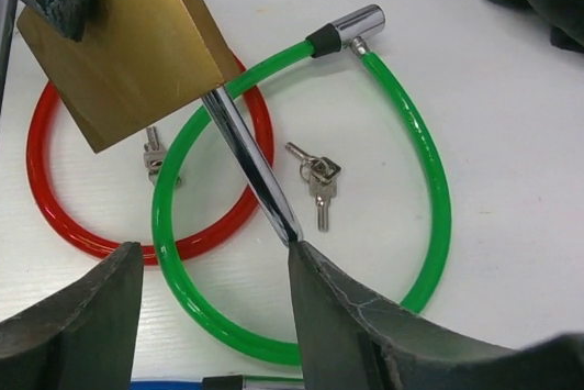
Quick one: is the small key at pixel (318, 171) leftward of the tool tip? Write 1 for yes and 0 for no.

0

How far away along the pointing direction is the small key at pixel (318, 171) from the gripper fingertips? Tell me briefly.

About 13 cm.

